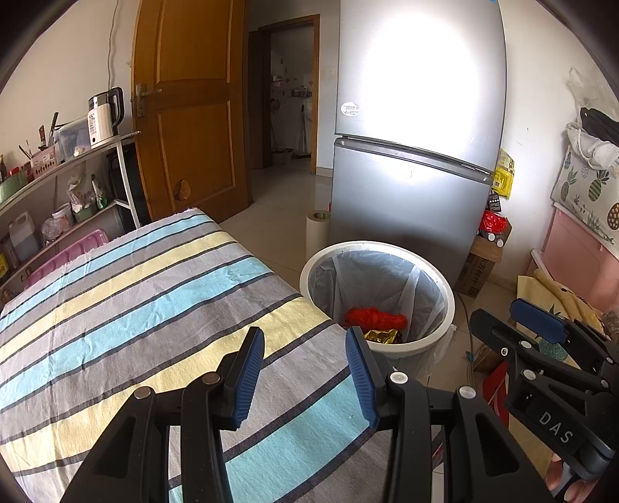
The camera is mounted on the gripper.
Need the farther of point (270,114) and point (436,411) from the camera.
Of point (270,114) and point (436,411), the one farther from the camera is point (270,114).
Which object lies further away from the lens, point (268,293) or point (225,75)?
Of point (268,293) and point (225,75), the more distant from the viewpoint is point (225,75).
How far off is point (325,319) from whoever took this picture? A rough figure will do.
Point (325,319) is at a depth of 24 cm.
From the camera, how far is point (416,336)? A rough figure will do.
Relative to the camera, point (416,336) sits at a depth of 40 cm.
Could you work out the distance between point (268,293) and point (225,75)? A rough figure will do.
Point (268,293) and point (225,75) sit about 151 cm from each other.
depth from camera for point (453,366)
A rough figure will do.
Relative to the camera, point (453,366) sits at a depth of 69 cm.
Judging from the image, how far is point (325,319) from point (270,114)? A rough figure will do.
The vector from point (325,319) to point (270,114) has a length of 328 cm.
